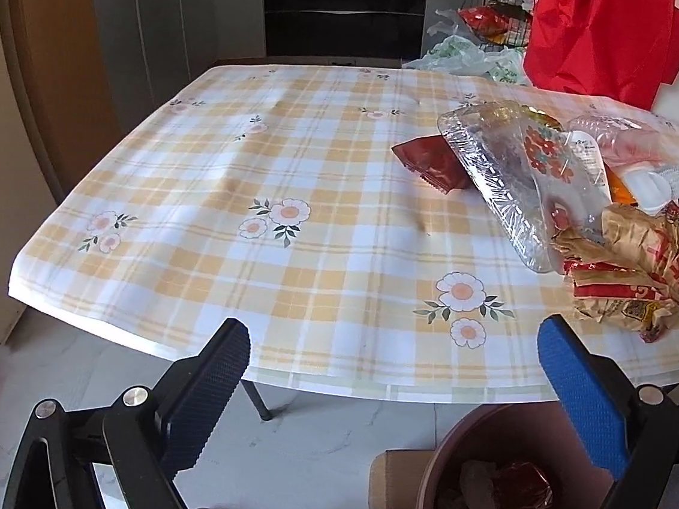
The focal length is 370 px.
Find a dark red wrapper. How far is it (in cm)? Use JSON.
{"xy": [428, 158], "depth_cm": 34.2}
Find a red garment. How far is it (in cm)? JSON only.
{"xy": [608, 33], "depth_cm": 56.1}
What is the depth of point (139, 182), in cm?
35.2
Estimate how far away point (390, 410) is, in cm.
64.4
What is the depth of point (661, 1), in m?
0.474
